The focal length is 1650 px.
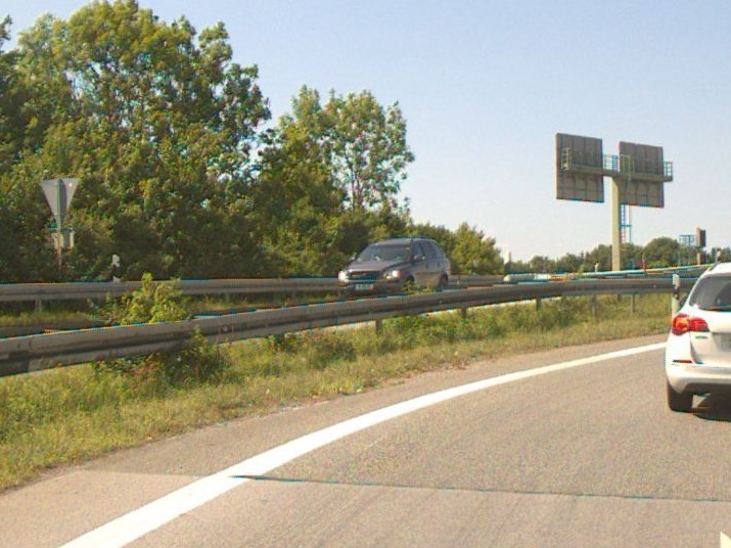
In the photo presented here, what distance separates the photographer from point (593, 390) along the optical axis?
735 inches

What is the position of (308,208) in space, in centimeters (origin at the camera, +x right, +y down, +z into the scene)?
(-172, -189, 4941)

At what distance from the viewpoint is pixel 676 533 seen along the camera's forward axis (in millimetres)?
9277

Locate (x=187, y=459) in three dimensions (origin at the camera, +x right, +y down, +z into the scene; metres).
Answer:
(-1.29, 1.29, 12.06)

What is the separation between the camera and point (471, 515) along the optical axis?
968 cm

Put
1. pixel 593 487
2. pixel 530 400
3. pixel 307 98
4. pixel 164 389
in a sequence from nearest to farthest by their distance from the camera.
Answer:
1. pixel 593 487
2. pixel 164 389
3. pixel 530 400
4. pixel 307 98

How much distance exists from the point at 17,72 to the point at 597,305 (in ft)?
76.1

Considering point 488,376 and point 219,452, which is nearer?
point 219,452

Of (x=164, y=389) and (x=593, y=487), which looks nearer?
(x=593, y=487)

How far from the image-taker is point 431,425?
48.0 feet

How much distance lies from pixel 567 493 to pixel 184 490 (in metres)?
2.49

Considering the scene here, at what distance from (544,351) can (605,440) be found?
1151 cm

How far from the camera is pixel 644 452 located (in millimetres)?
13025

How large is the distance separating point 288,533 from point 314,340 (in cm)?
1329

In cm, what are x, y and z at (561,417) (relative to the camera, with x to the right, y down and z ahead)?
(184, 128, 1551)

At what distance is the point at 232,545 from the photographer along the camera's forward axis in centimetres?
856

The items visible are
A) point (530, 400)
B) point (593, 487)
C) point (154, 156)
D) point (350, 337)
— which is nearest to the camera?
point (593, 487)

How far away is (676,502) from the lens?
35.0ft

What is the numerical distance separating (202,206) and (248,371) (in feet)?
85.8

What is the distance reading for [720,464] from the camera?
1234 cm

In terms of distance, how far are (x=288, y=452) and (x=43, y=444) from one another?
182cm

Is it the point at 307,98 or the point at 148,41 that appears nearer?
the point at 148,41

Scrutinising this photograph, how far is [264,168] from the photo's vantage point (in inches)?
2269
